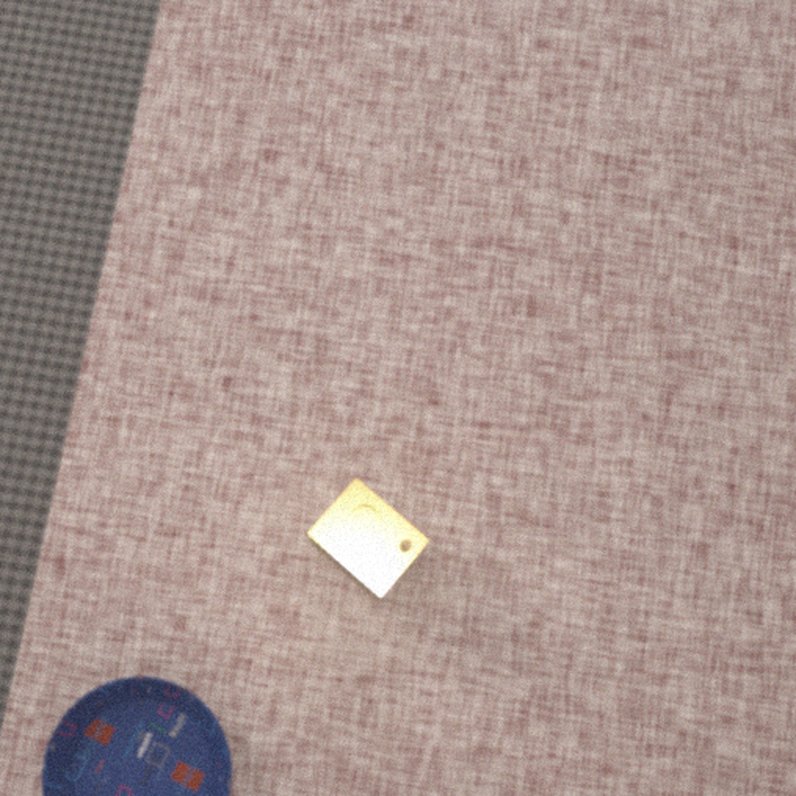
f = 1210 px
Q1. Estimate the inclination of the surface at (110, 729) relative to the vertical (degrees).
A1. 90

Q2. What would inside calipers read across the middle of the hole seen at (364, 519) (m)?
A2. 0.02

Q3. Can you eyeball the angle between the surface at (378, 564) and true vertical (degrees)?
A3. 90

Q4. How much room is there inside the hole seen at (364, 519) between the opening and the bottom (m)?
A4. 0.01

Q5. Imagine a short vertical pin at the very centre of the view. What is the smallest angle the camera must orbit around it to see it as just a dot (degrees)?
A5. 12

